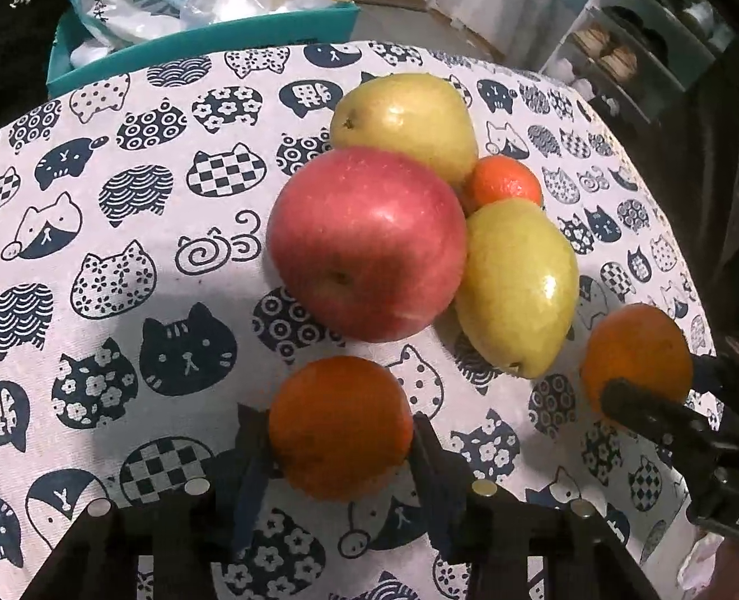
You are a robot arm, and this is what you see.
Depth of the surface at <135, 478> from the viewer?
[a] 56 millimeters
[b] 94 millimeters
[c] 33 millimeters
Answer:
b
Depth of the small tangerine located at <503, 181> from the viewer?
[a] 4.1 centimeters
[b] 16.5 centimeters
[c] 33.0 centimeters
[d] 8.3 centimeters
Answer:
b
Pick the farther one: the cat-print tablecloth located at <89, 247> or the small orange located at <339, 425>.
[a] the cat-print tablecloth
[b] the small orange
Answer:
a
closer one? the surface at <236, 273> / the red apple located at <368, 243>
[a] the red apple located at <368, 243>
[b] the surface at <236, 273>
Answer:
a
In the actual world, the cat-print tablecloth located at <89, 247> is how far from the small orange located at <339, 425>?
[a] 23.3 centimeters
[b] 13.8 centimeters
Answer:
b
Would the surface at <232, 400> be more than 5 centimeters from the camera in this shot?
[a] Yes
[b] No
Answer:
a
